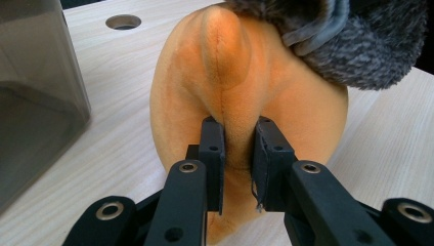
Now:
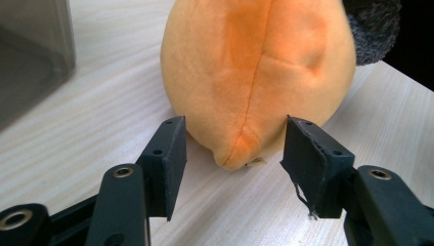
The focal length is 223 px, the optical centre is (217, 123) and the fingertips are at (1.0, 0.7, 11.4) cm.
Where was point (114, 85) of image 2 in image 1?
[125, 130]
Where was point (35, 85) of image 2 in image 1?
[57, 140]
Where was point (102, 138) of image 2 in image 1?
[115, 184]
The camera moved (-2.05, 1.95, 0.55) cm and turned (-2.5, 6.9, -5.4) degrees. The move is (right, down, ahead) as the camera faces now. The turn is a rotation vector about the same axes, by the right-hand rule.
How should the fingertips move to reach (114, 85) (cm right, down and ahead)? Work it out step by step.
Match in image 1: (125, 130)
Lens distortion: small
Corrected for the turn = (125, 130) rotated by (2.5, -6.9, 5.4) degrees = (92, 110)
Shift in y = 110 − 85 = 25 px
Pixels from centre = 110 − 123 = -13 px
Depth = (focal length × move down − pixels from centre × move ahead) ÷ shift = (223 × 1.95 − (-13) × 0.55) ÷ 25 = (434.85 − (-7.15)) ÷ 25 = 442 ÷ 25 = 17.7 cm
Right of the camera = (x − centre x) × depth ÷ focal length = (114 − 217) × 17.7 ÷ 223 = -8.2 cm
Down from the camera = (y − centre y) × depth ÷ focal length = (85 − 123) × 17.7 ÷ 223 = -3.0 cm
From the fingertips = (right, down, depth) − fingertips = (-8.2, -3.0, 17.7) − (1.0, 0.7, 11.4) = (-9.2, -3.7, 6.3) cm
If I closed now, would that point be between the fingertips? no
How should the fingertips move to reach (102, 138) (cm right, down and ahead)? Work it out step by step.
Match in image 1: (115, 184)
Lens distortion: small
Corrected for the turn = (115, 184) rotated by (2.5, -6.9, 5.4) degrees = (76, 166)
Shift in y = 166 − 138 = 28 px
Pixels from centre = 166 − 123 = 43 px
Depth = (focal length × move down − pixels from centre × move ahead) ÷ shift = (223 × 1.95 − 43 × 0.55) ÷ 28 = (434.85 − 23.65) ÷ 28 = 411.2 ÷ 28 = 14.7 cm
Right of the camera = (x − centre x) × depth ÷ focal length = (102 − 217) × 14.7 ÷ 223 = -7.6 cm
Down from the camera = (y − centre y) × depth ÷ focal length = (138 − 123) × 14.7 ÷ 223 = 1.0 cm
From the fingertips = (right, down, depth) − fingertips = (-7.6, 1.0, 14.7) − (1.0, 0.7, 11.4) = (-8.6, 0.3, 3.3) cm
If I closed now, would that point be between the fingertips? no
